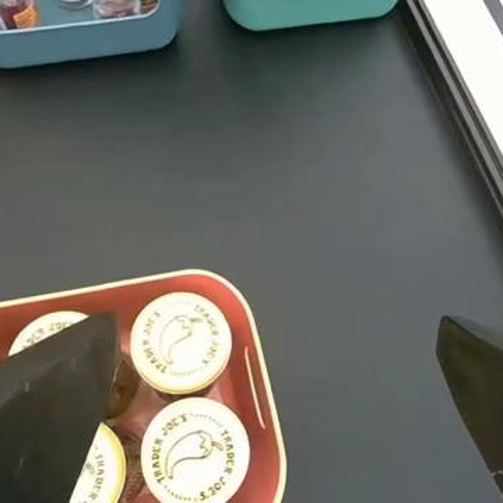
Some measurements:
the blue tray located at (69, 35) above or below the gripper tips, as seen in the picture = above
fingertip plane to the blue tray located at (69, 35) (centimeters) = 32
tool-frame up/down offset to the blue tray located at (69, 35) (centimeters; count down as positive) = -9
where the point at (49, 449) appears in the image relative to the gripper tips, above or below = below
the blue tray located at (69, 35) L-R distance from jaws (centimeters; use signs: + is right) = -15
